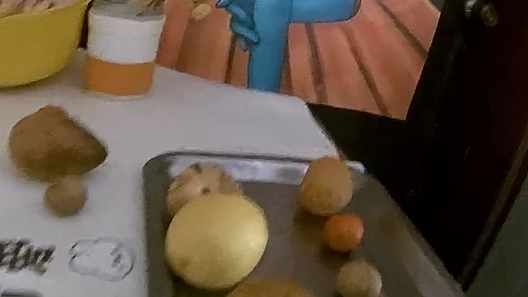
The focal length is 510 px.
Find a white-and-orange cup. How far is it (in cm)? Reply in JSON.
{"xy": [122, 55], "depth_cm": 51.8}
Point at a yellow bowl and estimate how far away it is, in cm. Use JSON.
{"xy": [4, 42], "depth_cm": 45.6}
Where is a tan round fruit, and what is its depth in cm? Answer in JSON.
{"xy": [327, 187], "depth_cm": 37.3}
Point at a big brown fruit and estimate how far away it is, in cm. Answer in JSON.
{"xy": [55, 152], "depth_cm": 35.8}
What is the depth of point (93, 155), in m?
0.374
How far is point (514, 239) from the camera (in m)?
0.801
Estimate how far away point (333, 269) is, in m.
0.340
